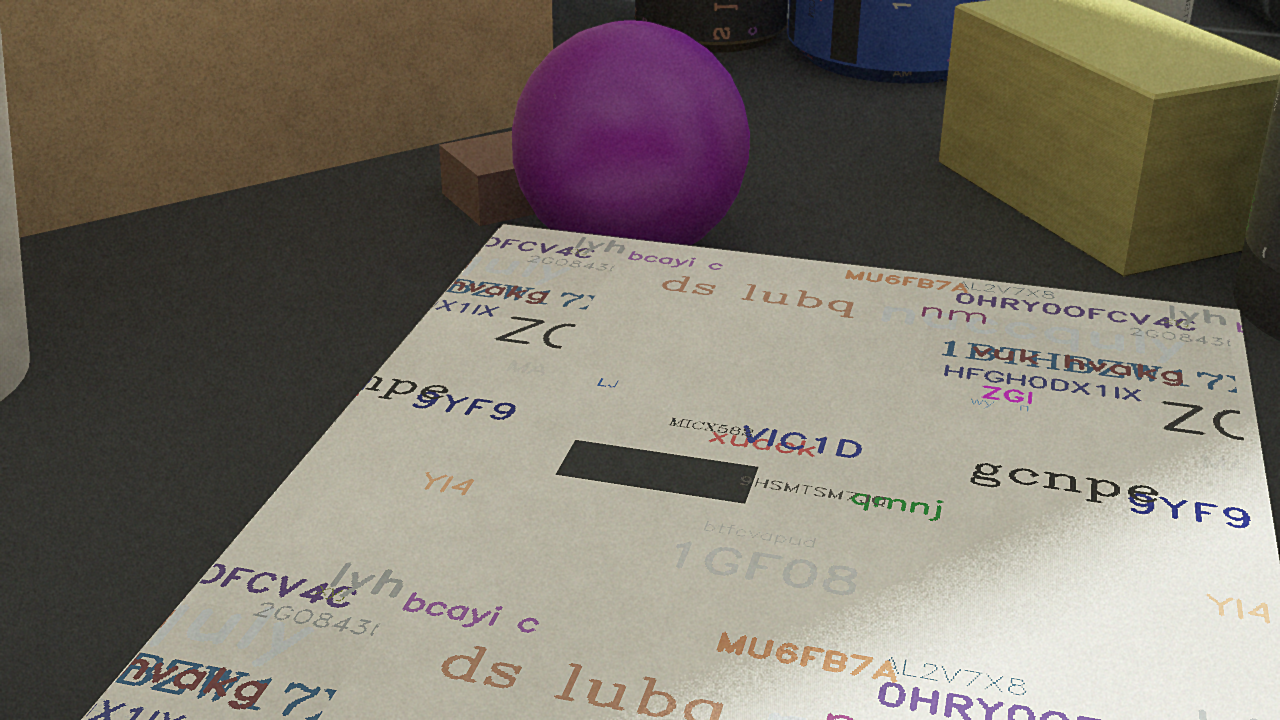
Can you tell how far the ball seen at (631, 135) is from the camera? A rough figure will do.
13 inches
Can you tell how far the block seen at (1109, 126) is from the camera? A rough figure will do.
14 inches
Can you tell how far the spot at pixel (695, 156) is from the camera? A rough figure will do.
14 inches
Can you tell how far the spot at pixel (1103, 95) is from the camera? A rough figure will do.
14 inches
